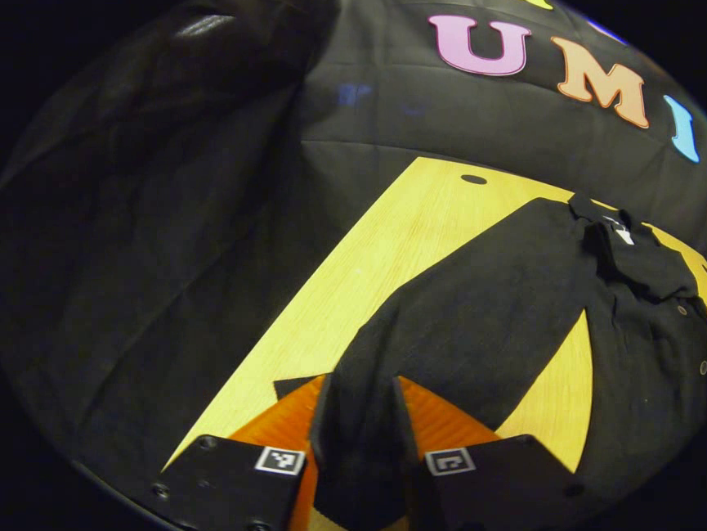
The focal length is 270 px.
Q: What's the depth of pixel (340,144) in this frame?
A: 74.7 cm
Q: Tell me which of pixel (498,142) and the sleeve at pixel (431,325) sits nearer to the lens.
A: the sleeve at pixel (431,325)
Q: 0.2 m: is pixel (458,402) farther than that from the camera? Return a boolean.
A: false
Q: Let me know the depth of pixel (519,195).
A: 38.6 cm
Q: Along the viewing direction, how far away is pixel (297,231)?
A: 80.6 cm
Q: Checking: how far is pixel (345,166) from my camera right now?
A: 79.1 cm
